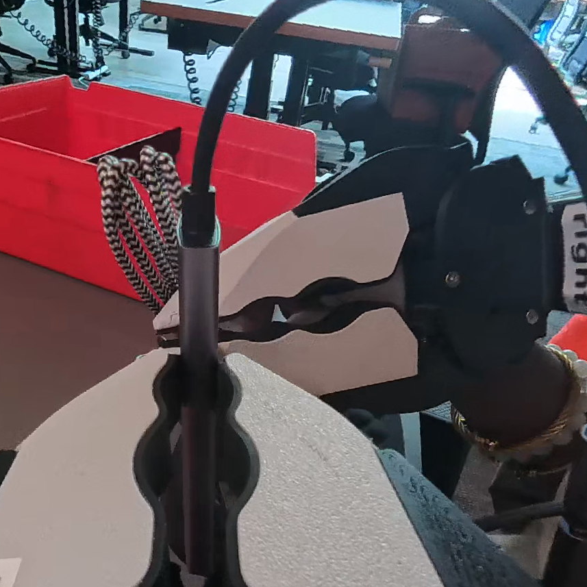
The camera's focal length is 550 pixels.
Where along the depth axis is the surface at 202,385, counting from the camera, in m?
It's 0.124 m away.
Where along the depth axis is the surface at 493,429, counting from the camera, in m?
It's 0.275 m away.
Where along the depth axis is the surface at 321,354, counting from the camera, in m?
It's 0.186 m away.
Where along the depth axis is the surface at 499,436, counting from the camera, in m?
It's 0.278 m away.
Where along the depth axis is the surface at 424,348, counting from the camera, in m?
It's 0.206 m away.
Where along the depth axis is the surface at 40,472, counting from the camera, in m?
It's 0.080 m away.
